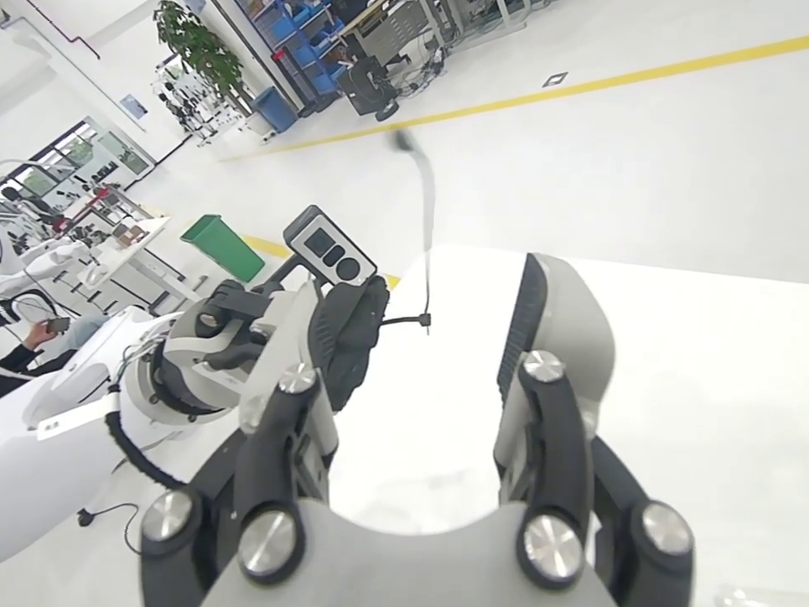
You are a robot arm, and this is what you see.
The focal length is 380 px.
Please check if the potted plant near (182,33)'s width goes beyond 1.1 metres. (yes/no) -> No.
How far back from the lens is the potted plant near (182,33) in metres? -> 4.3
